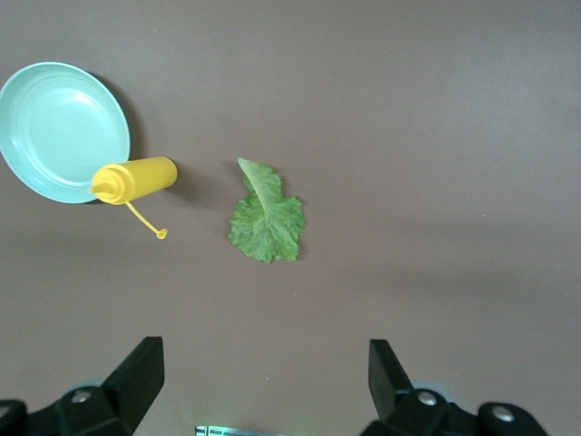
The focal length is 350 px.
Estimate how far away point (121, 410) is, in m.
0.114
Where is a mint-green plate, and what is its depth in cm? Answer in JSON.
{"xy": [54, 126], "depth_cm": 52.0}
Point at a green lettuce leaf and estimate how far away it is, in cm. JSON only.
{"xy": [266, 220], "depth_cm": 52.3}
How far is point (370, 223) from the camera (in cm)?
53.7
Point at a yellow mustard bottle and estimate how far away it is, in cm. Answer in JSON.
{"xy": [136, 179], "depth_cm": 41.3}
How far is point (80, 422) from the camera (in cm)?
9.5
